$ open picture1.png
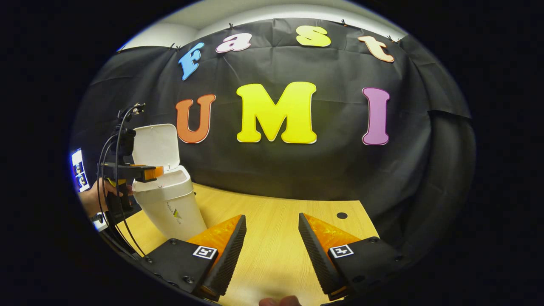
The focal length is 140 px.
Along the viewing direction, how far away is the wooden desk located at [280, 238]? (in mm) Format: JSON {"result_mm": 420}
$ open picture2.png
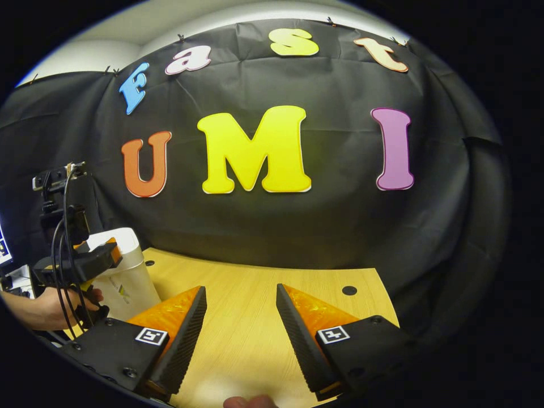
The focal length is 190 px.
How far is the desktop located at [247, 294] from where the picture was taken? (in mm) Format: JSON {"result_mm": 513}
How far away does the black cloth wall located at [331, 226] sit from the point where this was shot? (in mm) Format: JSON {"result_mm": 567}
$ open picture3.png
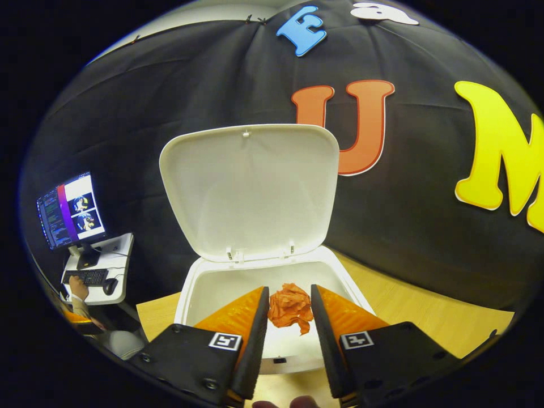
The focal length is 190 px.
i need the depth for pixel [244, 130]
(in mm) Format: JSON {"result_mm": 168}
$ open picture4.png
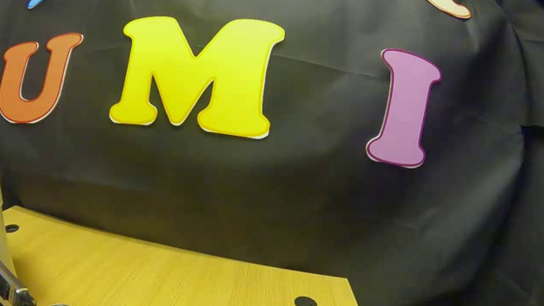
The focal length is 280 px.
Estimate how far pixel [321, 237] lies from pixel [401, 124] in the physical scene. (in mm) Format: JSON {"result_mm": 351}
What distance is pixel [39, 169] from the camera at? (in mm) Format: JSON {"result_mm": 559}
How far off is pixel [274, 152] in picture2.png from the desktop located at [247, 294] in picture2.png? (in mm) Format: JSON {"result_mm": 508}
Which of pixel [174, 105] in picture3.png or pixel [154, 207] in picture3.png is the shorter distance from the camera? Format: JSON {"result": "pixel [174, 105] in picture3.png"}
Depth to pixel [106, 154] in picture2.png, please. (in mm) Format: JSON {"result_mm": 541}
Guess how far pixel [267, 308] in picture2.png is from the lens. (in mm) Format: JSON {"result_mm": 453}
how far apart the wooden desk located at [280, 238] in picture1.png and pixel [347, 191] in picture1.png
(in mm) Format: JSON {"result_mm": 422}
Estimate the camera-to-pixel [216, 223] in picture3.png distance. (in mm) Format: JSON {"result_mm": 227}
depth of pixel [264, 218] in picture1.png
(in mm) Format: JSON {"result_mm": 543}
